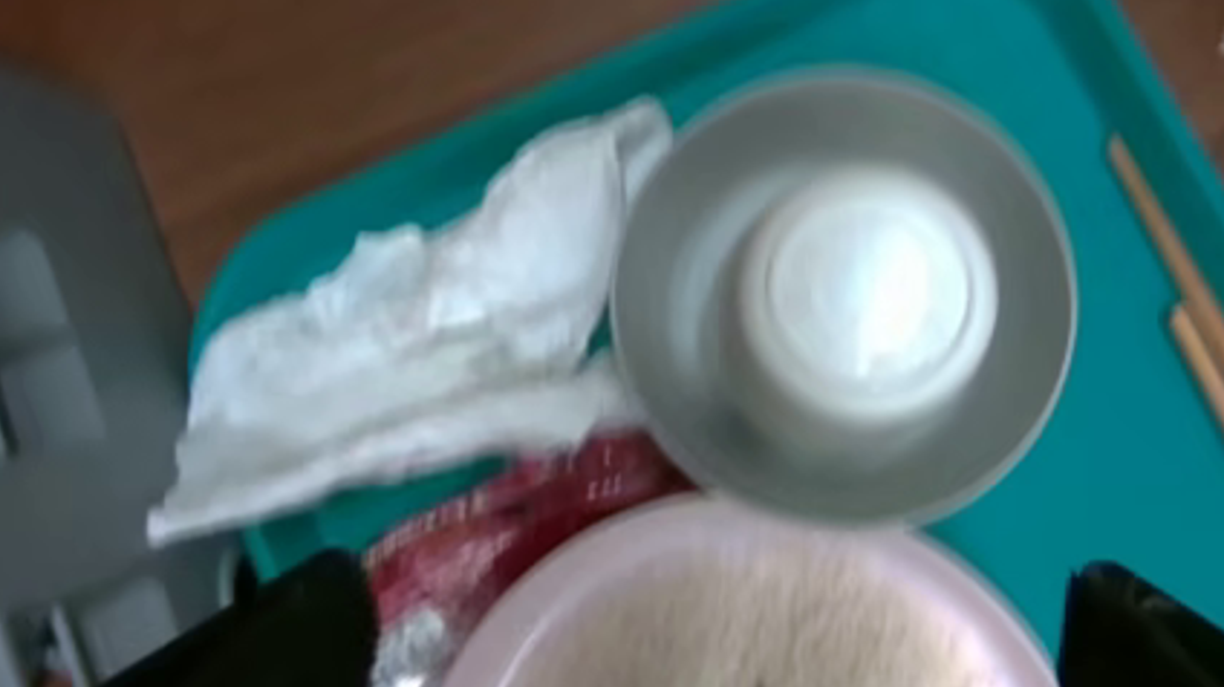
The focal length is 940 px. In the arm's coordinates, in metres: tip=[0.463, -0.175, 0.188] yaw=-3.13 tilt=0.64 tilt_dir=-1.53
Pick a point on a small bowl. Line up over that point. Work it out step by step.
Small bowl: pixel (780, 440)
Spot straight below the gripper: (729, 504)
Offset right in the image ≈ 0.012 m
Offset up in the image ≈ 0.017 m
Image right, in the arm's axes = (cos(yaw), sin(yaw)) = (cos(-3.13), sin(-3.13)) = (-1.000, -0.012)
Image up, in the arm's axes = (-sin(yaw), cos(yaw)) = (0.012, -1.000)
Move = offset right × image right + offset up × image up = 0.012 × (-1.000, -0.012) + 0.017 × (0.012, -1.000) = (-0.012, -0.017) m
Target = tip + move = (0.463, -0.175) + (-0.012, -0.017) = (0.451, -0.192) m
Length of the move = √((-0.012)² + (-0.017)²) = 0.021 m
Lined up already (within 0.02 m)? 0.021 ≥ 0.02, so no
